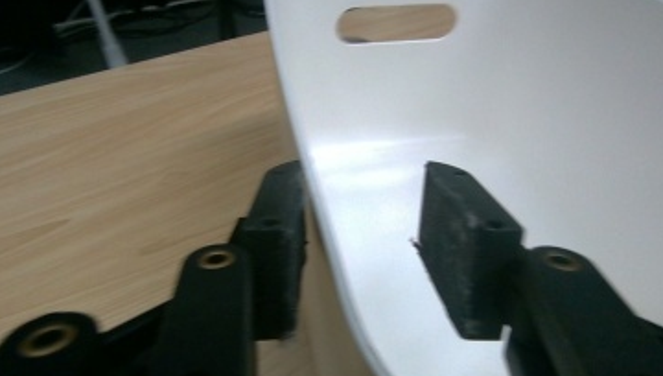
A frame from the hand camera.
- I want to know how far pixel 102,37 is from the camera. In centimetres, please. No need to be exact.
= 161
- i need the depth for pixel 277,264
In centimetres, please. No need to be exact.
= 7
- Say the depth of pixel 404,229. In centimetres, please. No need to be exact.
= 26
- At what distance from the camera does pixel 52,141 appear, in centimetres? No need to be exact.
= 33
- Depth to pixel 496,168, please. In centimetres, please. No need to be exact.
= 29
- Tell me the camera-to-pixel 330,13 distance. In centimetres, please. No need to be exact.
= 25
